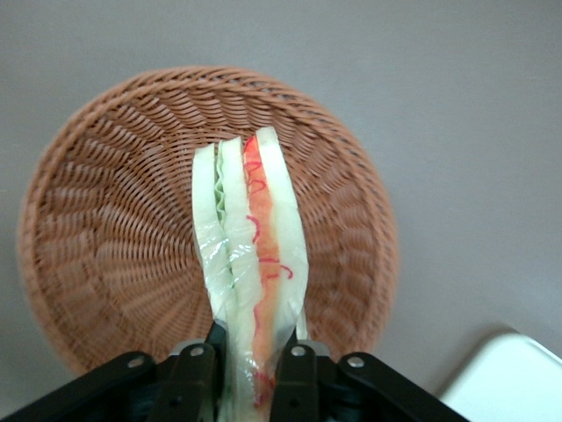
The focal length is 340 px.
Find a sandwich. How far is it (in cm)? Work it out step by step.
Location: (251, 255)
Endpoints: (204, 282), (308, 268)
Size in the image = √((308 − 204)² + (282 − 268)²) = 105 px
True size ≈ 4.4 cm
Distance from the camera = focal length × true size / size in the image = 340 × 4.4 / 105 = 14.2 cm
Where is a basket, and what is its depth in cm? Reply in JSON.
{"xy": [113, 255], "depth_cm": 30.7}
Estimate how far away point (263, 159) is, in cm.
16.2
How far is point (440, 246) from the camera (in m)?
0.32
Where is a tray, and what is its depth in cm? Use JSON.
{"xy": [518, 381], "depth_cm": 33.5}
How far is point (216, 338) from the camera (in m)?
0.13
